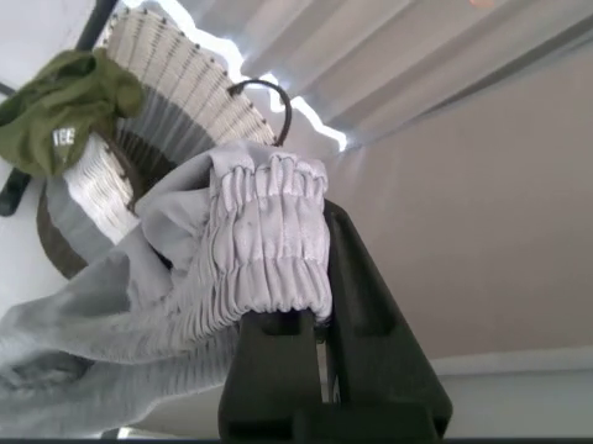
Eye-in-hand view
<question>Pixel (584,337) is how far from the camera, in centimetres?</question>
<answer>roughly 83.1cm</answer>
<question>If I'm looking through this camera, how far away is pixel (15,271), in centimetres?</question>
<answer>roughly 78.5cm</answer>
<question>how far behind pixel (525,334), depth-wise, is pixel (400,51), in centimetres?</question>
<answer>roughly 45.3cm</answer>
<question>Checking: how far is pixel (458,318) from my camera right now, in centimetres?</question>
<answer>roughly 100.3cm</answer>
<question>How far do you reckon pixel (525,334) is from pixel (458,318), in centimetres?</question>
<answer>roughly 14.7cm</answer>
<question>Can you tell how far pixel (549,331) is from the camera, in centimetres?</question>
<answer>roughly 87.5cm</answer>
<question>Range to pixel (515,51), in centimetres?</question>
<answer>roughly 132.6cm</answer>
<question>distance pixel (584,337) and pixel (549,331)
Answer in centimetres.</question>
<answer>roughly 6.2cm</answer>
